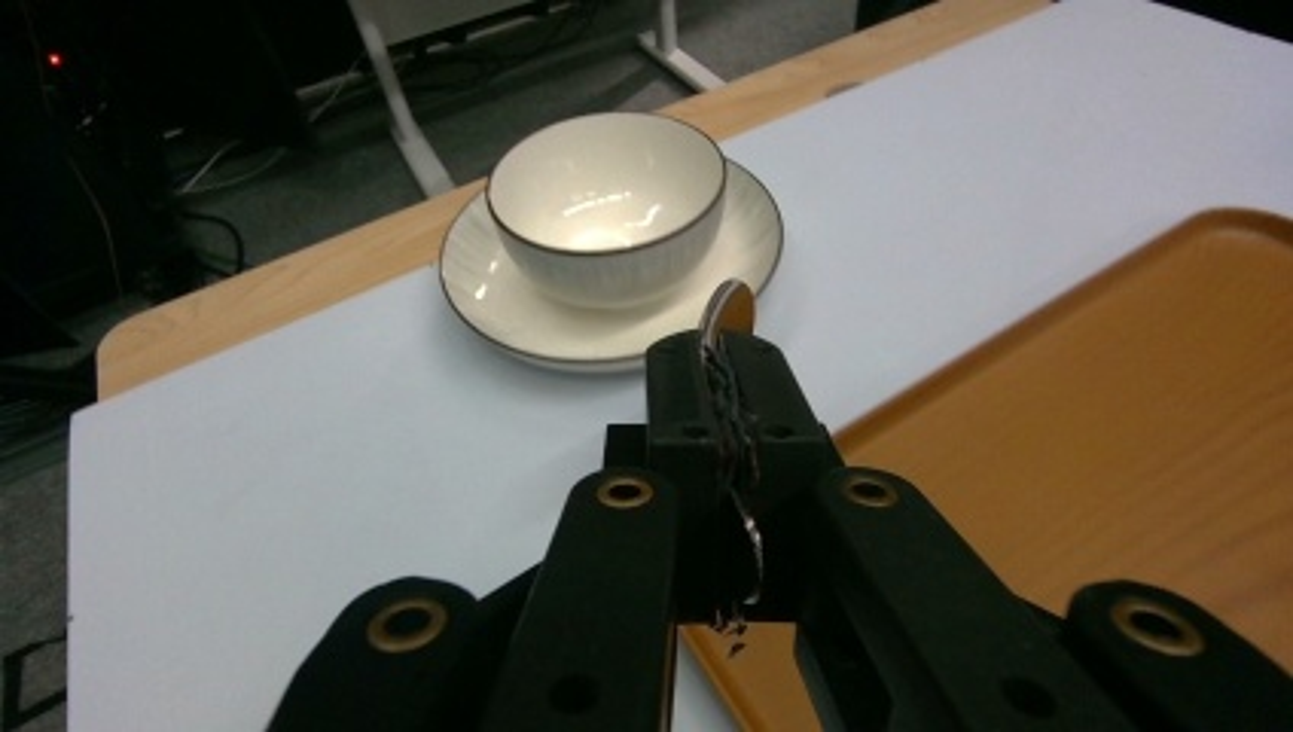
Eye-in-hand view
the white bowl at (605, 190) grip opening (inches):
4.3
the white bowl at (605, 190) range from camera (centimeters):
35.6
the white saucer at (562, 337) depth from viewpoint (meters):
0.334
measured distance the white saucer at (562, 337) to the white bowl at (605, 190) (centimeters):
8.5
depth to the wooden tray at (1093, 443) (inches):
10.8
